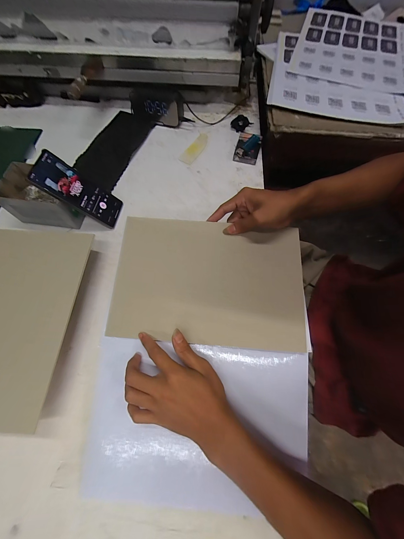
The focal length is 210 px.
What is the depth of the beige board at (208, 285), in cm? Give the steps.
Edge pixels: (114, 280), (303, 294)
Actual size parallel to the image plane ≈ 31.3 cm
Size in pixels = √((303 - 114)² + (294 - 280)²) = 190 px
Depth = focal length · actual size / size in pixels = 210 · 31.3 / 190 = 34.6 cm
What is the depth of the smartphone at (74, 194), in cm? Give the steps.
Edge pixels: (34, 163), (117, 220)
Actual size parallel to the image plane ≈ 20.7 cm
Size in pixels = √((117 - 34)² + (220 - 163)²) = 101 px
Depth = focal length · actual size / size in pixels = 210 · 20.7 / 101 = 43.0 cm
